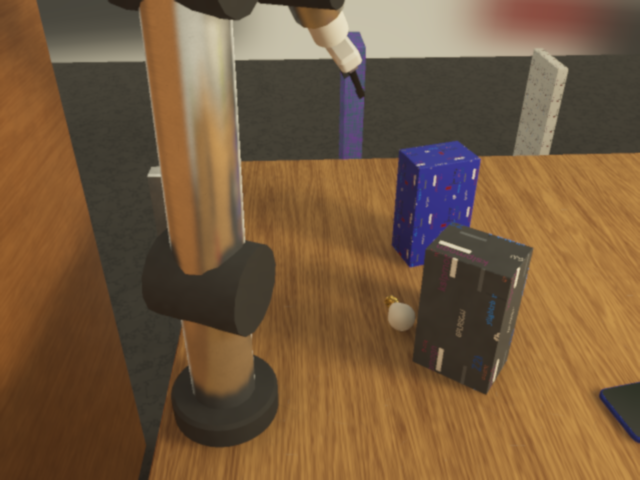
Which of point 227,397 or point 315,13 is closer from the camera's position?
point 227,397

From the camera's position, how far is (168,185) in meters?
0.514

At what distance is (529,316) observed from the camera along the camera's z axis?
2.718 feet

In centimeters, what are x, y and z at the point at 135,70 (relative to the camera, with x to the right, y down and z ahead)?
(-141.4, -129.9, 459.4)

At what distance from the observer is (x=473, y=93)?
416.9 cm

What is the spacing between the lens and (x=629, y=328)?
80.8 cm

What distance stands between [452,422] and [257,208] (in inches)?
21.41

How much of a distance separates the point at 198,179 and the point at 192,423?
0.281 metres

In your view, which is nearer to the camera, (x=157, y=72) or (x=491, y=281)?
(x=157, y=72)

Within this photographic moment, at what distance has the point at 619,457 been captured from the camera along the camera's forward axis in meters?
0.638

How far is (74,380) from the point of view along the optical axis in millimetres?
1190

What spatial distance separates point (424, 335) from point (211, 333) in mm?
270

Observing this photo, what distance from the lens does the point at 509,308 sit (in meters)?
0.656

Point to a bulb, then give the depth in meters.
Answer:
(399,314), 0.783 meters

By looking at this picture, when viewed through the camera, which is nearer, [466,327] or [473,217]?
[466,327]

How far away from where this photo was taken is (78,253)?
123.0cm

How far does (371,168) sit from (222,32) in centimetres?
77.3

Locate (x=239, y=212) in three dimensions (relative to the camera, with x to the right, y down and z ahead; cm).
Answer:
(-7.3, -2.5, 54.3)
